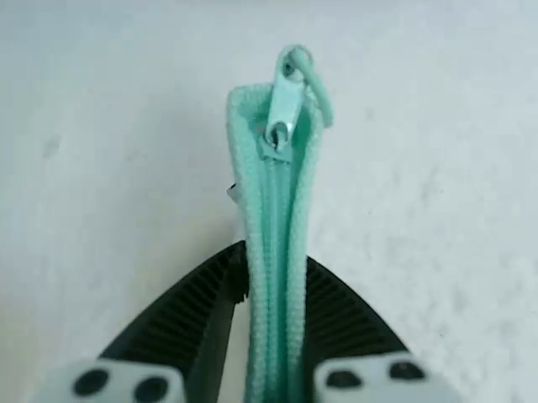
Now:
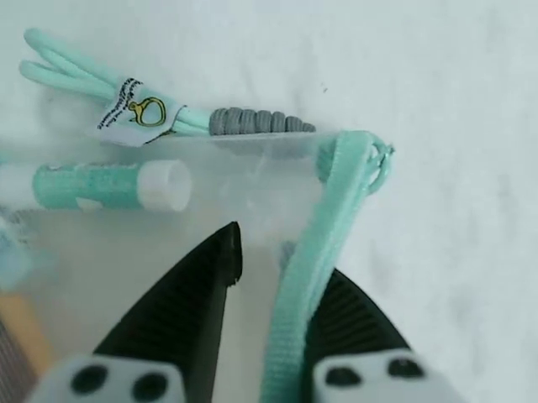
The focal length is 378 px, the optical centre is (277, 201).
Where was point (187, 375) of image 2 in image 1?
on the gripper
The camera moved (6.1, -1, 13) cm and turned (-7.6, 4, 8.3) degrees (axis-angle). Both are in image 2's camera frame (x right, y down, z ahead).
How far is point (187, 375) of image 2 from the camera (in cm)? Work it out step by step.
In image 1: it moves with the camera, so can't triangulate
Estimated depth ≈ 7.9 cm
